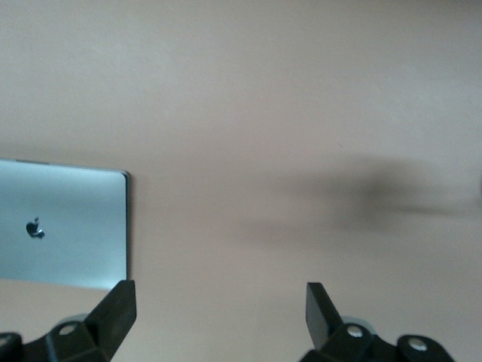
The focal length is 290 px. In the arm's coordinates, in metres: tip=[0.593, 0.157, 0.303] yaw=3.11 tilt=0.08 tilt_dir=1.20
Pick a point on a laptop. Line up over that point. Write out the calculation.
Laptop: pixel (64, 214)
Where the gripper would land: (239, 182)
Offset right in the image ≈ -0.289 m
Offset up in the image ≈ -0.049 m
Image right, in the arm's axes = (cos(yaw), sin(yaw)) = (cos(3.11), sin(3.11)) = (-1.000, 0.032)
Image up, in the arm's axes = (-sin(yaw), cos(yaw)) = (-0.032, -1.000)
Move = offset right × image right + offset up × image up = -0.289 × (-1.000, 0.032) + (-0.049) × (-0.032, -1.000) = (0.291, 0.040) m
Target = tip + move = (0.593, 0.157) + (0.291, 0.040) = (0.884, 0.197) m
Length of the move = √(0.291² + 0.040²) = 0.294 m
Lined up before the move (within 0.02 m)? 0.294 ≥ 0.02, so no
